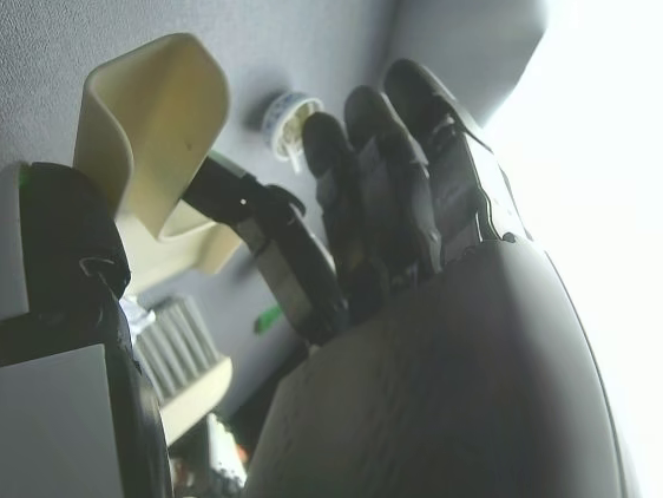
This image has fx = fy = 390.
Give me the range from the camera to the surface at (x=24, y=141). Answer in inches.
approx. 5.5 in
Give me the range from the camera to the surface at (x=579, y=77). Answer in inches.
approx. 9.8 in
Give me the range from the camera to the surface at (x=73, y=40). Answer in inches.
approx. 5.2 in
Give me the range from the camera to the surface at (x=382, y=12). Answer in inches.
approx. 10.4 in
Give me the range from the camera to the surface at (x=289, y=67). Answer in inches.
approx. 8.9 in
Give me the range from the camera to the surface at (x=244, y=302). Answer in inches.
approx. 16.7 in
